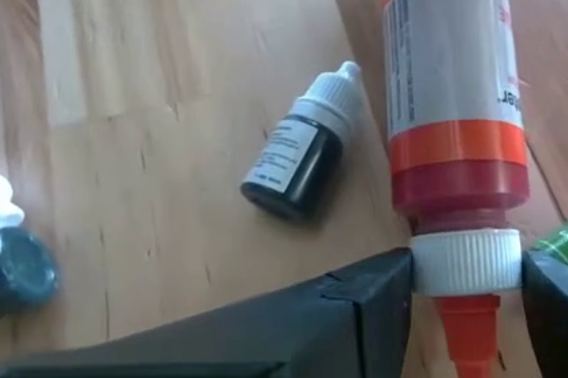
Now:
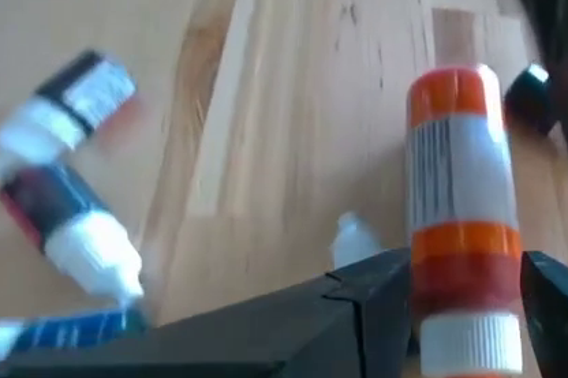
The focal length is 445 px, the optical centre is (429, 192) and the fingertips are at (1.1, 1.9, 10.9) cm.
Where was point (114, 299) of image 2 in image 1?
out of view
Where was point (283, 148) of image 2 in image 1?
[146, 27]
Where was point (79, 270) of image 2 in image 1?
out of view
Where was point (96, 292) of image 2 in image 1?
out of view
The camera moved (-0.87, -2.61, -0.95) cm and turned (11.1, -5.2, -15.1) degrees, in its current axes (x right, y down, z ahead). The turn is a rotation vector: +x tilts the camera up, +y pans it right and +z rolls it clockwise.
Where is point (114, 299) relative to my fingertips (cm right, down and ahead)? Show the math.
Match in image 1: out of view, so can't triangulate
Estimated depth ≈ 11.9 cm
Right of the camera = (x - centre x) * depth / focal length = (114 - 429) * 11.9 / 445 = -8.4 cm
Down from the camera = (y - centre y) * depth / focal length = (299 - 192) * 11.9 / 445 = 2.9 cm
Offset = (right, down, depth) - fingertips = (-8.4, 2.9, 11.9) - (1.1, 1.9, 10.9) = (-9.5, 1.0, 1.0) cm
Is that point where the fingertips would close? no
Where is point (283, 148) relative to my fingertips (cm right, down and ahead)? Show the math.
Match in image 1: (146, 27)
Lens distortion: small
With the camera's turn undone = (146, 27) rotated by (-11.1, 5.2, 15.1) degrees = (250, 69)
Disparity in y = 69 - 148 = -79 px
Pixels from centre = 69 - 192 = -123 px
Depth = (focal length * move down - pixels from centre * move ahead) / disparity = (445 * (-2.61) - (-123) * (-0.95)) / (-79) = (-1161.45 - 116.85) / (-79) = -1278.3 / (-79) = 16.2 cm
Right of the camera = (x - centre x) * depth / focal length = (283 - 429) * 16.2 / 445 = -5.3 cm
Down from the camera = (y - centre y) * depth / focal length = (148 - 192) * 16.2 / 445 = -1.6 cm
Offset = (right, down, depth) - fingertips = (-5.3, -1.6, 16.2) - (1.1, 1.9, 10.9) = (-6.4, -3.5, 5.3) cm
Is that point where the fingertips would close? no
